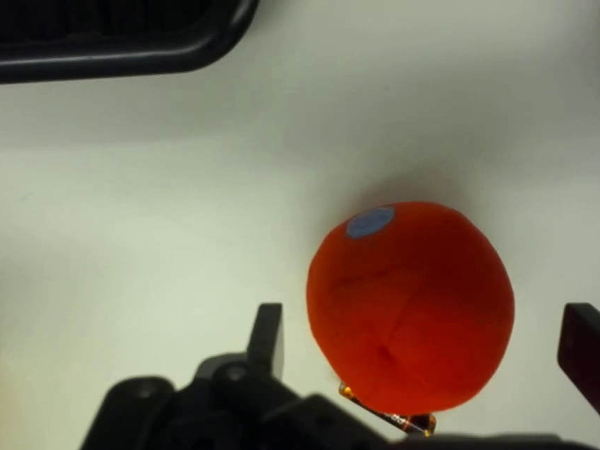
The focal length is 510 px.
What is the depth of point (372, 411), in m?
0.255
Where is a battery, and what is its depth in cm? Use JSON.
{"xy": [422, 425], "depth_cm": 25.2}
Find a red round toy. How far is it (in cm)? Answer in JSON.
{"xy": [408, 309], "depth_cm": 16.7}
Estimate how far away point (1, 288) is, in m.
0.259
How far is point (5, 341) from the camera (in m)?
0.269
